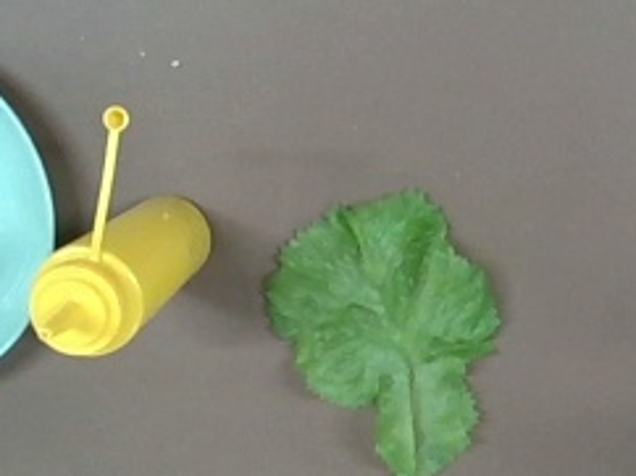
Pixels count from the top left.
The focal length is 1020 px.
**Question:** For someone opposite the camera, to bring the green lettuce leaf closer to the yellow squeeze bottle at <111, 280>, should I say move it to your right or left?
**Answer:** Right

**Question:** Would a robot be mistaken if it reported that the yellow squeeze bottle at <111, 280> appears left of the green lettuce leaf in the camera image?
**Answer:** No

